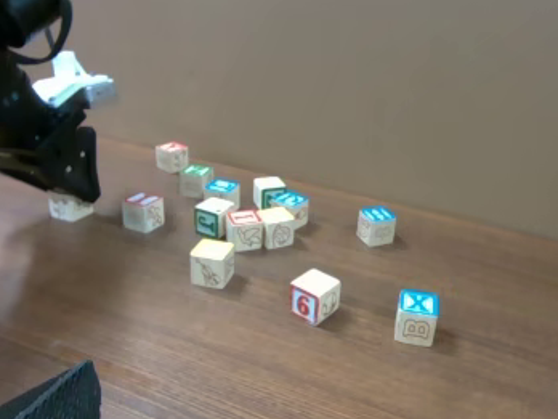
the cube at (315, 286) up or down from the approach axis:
down
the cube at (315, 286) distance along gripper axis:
27.7 cm
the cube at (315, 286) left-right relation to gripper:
left
